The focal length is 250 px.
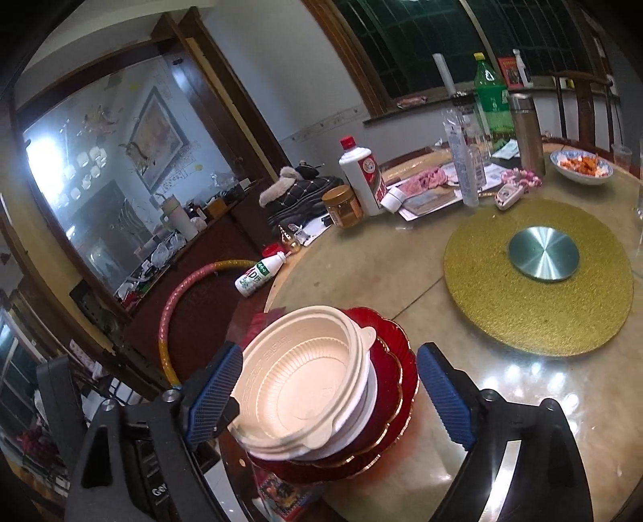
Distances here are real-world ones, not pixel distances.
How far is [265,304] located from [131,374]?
3.106ft

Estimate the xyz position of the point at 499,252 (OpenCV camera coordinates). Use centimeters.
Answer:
(25.6, -3.6, 30.4)

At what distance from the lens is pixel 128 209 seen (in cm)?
93.8

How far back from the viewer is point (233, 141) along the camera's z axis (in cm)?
141.8

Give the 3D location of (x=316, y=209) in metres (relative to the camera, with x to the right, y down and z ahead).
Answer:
(-0.035, -0.196, 0.713)

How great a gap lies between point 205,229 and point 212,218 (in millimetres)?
102

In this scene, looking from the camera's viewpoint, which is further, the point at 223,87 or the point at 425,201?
the point at 223,87

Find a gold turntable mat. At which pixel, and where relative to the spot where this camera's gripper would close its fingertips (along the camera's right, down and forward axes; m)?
(538,281), offset (0.273, -0.030, 0.107)

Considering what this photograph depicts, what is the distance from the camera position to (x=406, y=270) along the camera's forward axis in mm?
403

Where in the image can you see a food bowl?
[582, 164]

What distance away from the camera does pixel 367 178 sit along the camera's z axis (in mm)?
491

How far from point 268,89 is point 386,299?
6.324 feet

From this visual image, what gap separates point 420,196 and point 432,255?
162 millimetres

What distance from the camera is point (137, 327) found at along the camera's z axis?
34.01 inches

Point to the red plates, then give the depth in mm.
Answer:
(394, 385), 209 mm

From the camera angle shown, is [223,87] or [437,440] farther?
[223,87]

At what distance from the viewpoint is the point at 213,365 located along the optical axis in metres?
0.093

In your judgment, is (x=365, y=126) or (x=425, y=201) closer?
(x=425, y=201)

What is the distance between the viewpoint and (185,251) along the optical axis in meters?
1.102

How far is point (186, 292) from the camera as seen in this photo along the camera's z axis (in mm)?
1057
